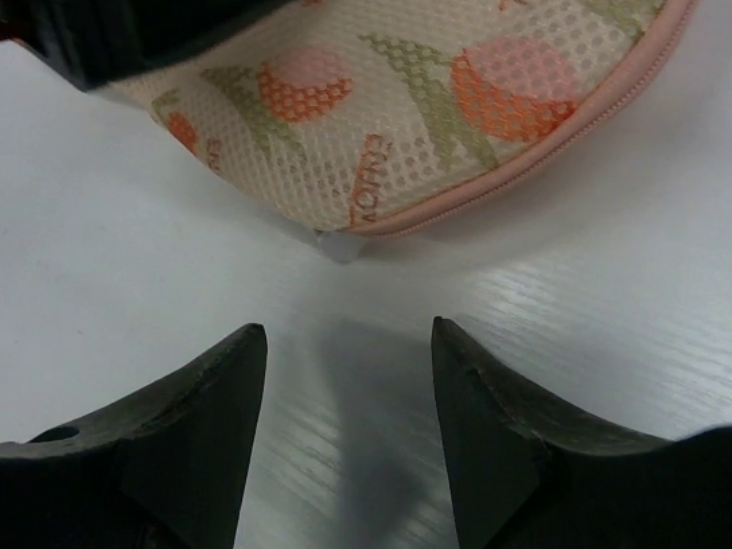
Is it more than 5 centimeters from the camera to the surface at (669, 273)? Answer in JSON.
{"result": true}

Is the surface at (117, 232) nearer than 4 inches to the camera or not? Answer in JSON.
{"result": false}

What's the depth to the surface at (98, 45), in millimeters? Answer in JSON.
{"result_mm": 83}

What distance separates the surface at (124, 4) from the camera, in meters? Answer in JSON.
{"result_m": 0.084}

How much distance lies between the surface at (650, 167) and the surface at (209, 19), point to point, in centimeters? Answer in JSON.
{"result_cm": 11.3}

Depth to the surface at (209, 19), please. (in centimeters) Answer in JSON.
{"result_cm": 10.7}

